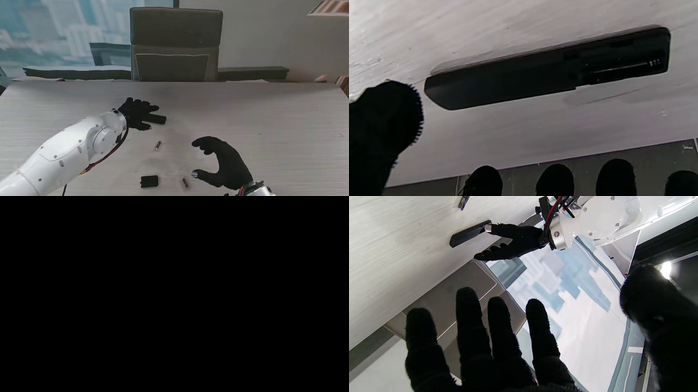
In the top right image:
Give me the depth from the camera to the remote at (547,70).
approx. 16.9 centimeters
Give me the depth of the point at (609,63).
approx. 16.5 centimeters
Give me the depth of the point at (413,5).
approx. 13.1 centimeters
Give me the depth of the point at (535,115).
approx. 24.7 centimeters
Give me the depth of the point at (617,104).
approx. 23.3 centimeters
